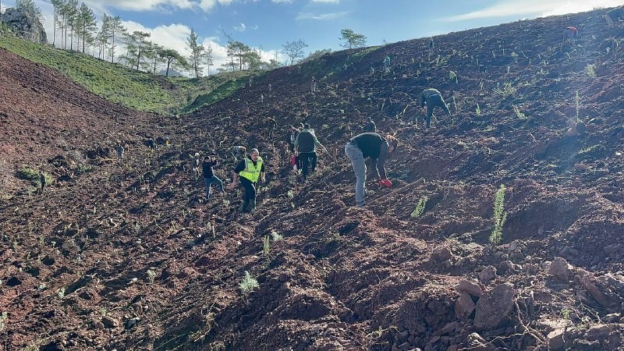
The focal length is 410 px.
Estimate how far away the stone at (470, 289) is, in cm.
347.8
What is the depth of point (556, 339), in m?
2.83
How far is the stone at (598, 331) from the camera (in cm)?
279.5
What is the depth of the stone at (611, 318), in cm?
294.3
